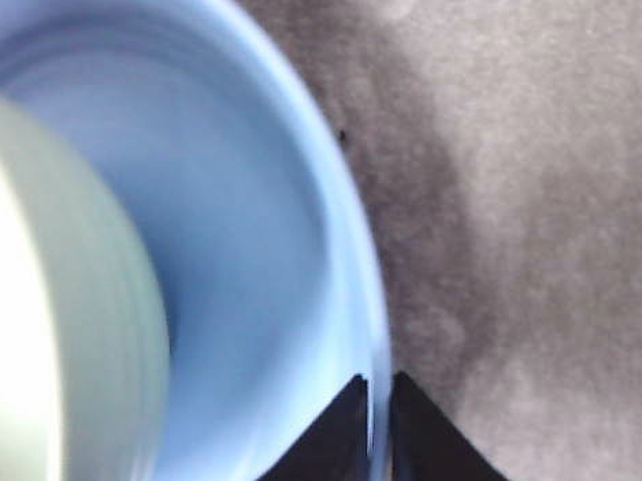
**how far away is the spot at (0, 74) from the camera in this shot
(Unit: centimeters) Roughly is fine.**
19 cm

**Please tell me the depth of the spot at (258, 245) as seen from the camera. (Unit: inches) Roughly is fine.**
6 in

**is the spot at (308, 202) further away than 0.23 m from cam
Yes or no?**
no

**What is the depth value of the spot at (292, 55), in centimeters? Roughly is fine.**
16 cm

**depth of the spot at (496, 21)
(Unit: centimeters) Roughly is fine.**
13 cm

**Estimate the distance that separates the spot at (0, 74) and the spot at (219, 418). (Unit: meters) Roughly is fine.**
0.12 m

